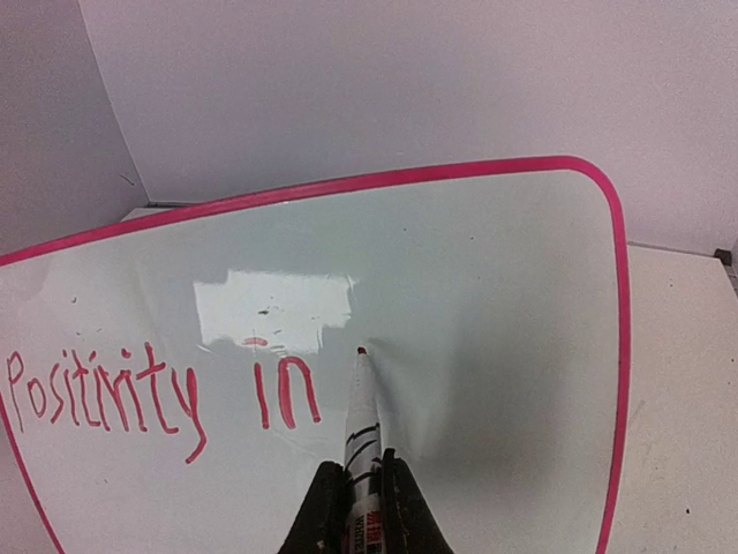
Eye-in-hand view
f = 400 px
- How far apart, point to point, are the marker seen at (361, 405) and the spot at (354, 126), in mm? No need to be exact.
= 514
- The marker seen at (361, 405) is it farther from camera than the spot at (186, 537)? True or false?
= False.
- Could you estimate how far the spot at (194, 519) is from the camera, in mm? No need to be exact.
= 162
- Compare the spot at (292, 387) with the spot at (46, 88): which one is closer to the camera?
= spot at (292, 387)
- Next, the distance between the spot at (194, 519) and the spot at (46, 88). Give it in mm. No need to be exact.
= 818
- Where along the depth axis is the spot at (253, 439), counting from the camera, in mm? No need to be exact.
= 156
